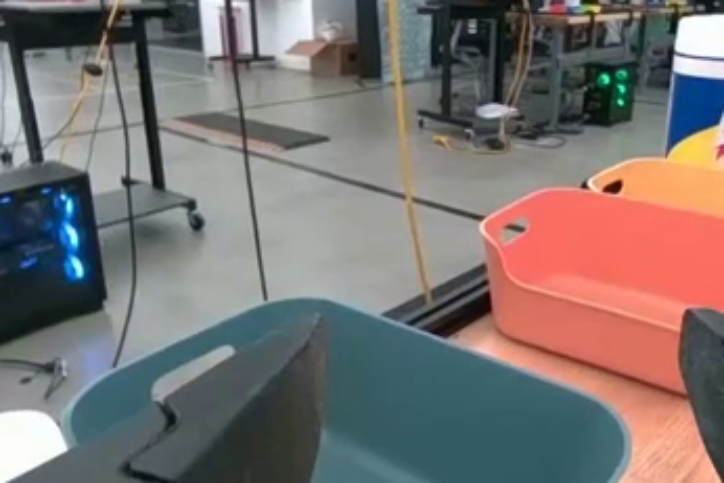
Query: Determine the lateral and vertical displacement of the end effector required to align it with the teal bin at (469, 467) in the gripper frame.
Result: right 0.005 m, then down 0.166 m
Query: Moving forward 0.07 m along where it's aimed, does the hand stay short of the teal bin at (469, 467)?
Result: yep
